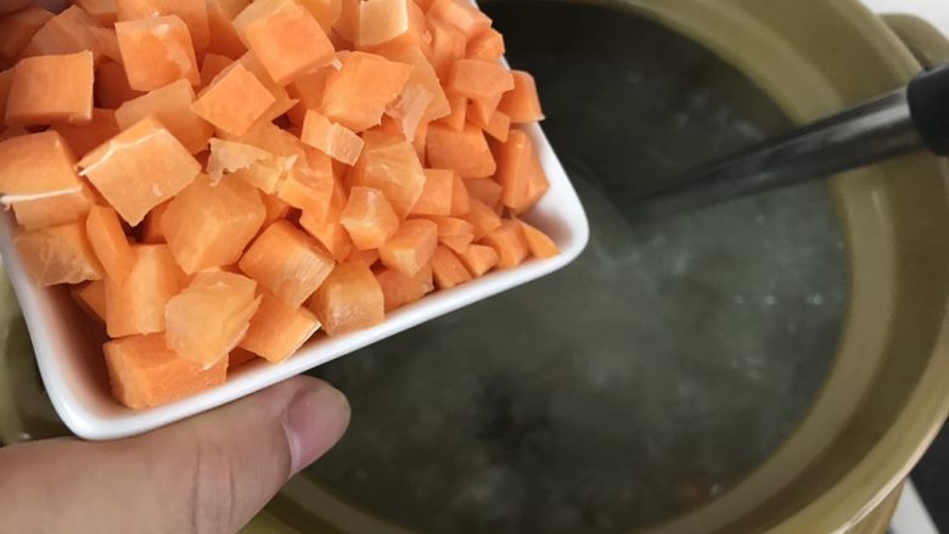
Depth reading at the diced carrot located at (140, 169)?
Answer:
About 237 mm.
What distance is there between the spot at (257, 411) and the diced carrot located at (140, 169)?
Answer:
About 49 mm.
If I'm looking through this camera, how far away is the spot at (326, 246)?
Answer:
About 252 mm.
